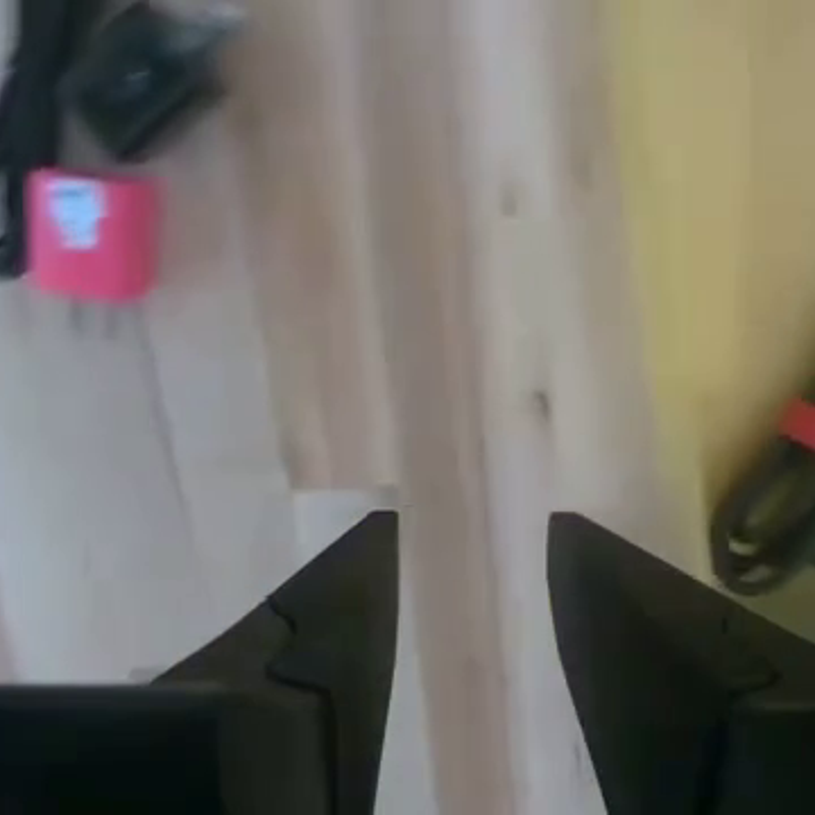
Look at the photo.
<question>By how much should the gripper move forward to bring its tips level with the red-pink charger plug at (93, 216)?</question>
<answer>140 millimetres</answer>
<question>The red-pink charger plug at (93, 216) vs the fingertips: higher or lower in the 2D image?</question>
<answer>higher</answer>
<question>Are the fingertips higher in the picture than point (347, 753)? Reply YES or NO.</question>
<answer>YES</answer>
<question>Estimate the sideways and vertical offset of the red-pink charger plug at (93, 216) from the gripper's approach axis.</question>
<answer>left 109 millimetres and up 33 millimetres</answer>
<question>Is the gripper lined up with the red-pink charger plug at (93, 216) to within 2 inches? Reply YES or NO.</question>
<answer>NO</answer>
